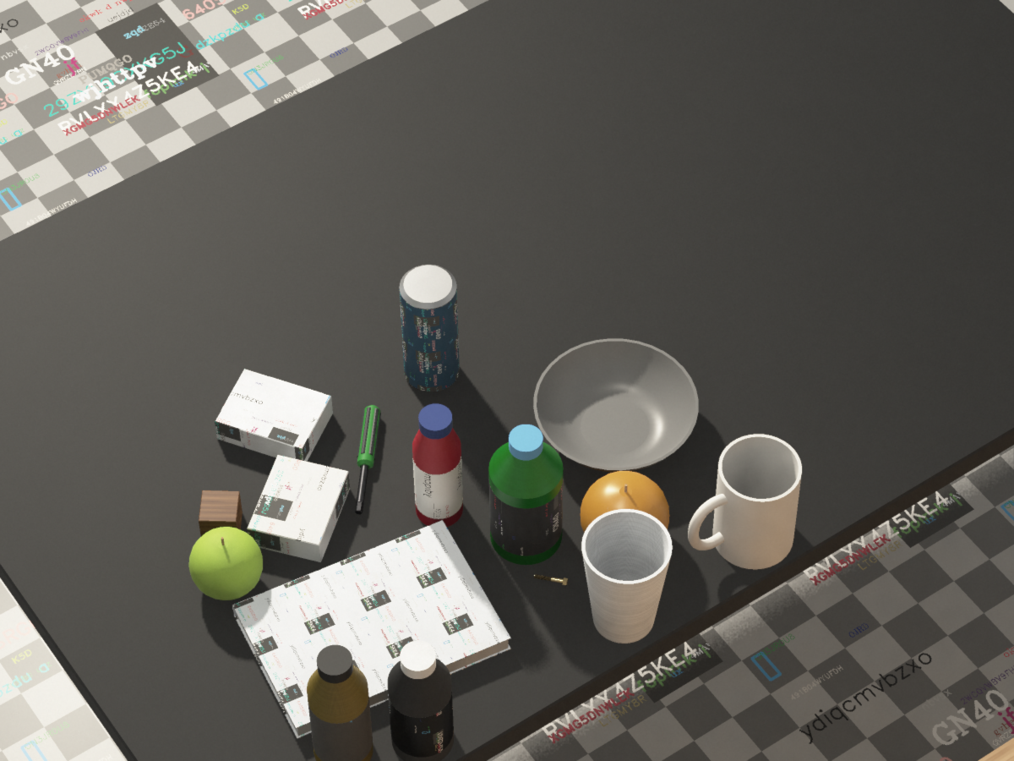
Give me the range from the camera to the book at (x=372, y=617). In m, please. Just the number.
2.62
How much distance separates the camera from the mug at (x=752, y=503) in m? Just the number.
2.59
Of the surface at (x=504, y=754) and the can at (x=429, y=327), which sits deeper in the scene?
surface at (x=504, y=754)
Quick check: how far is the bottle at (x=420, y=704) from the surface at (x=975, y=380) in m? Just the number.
0.67
